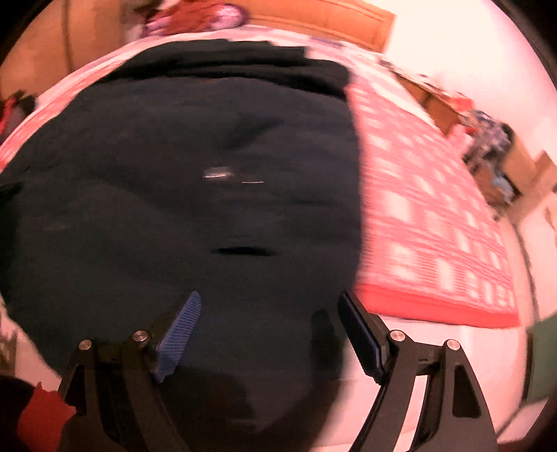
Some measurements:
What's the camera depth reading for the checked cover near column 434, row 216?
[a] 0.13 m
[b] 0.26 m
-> [b]
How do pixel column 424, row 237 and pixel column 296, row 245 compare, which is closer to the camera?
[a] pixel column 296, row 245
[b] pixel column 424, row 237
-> [a]
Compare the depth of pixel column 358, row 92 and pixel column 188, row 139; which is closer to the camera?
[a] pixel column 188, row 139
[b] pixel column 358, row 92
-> [a]
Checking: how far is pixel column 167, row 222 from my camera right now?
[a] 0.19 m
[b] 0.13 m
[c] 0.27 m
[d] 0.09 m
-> [b]
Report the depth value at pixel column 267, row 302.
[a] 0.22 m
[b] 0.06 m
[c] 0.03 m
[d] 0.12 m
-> [d]
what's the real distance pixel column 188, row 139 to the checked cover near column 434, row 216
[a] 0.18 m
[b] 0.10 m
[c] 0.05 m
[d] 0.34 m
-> [d]
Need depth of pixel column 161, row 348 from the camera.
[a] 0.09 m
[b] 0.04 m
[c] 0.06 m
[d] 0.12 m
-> [c]
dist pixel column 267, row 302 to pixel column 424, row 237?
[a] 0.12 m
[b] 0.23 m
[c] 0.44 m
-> [b]
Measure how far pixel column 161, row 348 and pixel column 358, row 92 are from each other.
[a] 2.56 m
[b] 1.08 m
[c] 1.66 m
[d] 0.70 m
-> [d]
